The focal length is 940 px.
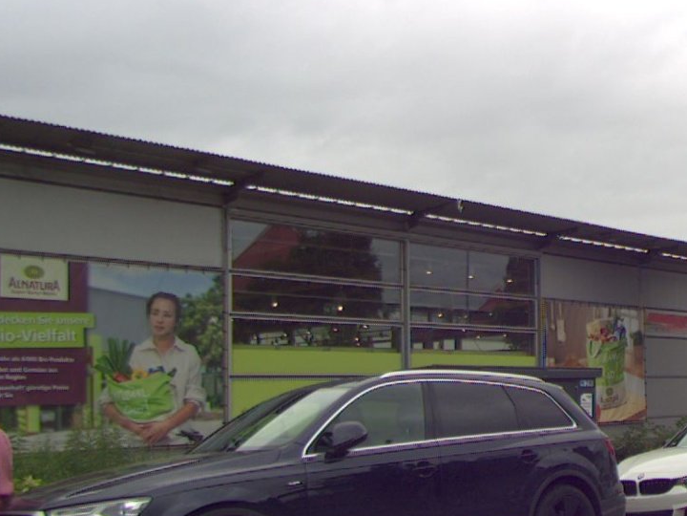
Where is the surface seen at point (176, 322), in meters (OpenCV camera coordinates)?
(-2.53, 1.02, 16.04)

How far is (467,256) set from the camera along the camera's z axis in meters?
23.9

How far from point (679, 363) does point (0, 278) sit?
16402 mm

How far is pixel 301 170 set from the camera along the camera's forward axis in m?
16.1

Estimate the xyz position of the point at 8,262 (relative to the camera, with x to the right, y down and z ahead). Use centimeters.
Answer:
(-450, 11, 1478)

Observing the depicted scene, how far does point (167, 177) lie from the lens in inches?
630

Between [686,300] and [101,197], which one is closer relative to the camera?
[101,197]

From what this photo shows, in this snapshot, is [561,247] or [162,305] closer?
[162,305]

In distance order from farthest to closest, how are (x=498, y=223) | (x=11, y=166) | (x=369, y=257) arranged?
(x=369, y=257), (x=498, y=223), (x=11, y=166)

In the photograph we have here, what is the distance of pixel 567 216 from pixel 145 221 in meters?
8.36

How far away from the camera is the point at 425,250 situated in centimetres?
2285

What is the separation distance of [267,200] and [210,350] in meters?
2.74

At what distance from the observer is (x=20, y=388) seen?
14687 mm

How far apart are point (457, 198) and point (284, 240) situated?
3.29 meters

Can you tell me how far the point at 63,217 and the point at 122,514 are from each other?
10.1m

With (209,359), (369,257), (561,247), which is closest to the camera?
(209,359)

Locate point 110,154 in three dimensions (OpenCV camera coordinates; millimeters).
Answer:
(-3288, -1431, 15441)

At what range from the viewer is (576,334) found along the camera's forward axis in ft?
70.3

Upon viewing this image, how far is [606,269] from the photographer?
22459mm

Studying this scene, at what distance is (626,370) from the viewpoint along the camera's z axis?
22.4 m

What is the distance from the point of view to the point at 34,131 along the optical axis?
49.3 feet

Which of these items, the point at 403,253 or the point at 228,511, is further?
the point at 403,253

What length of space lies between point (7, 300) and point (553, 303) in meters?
11.2
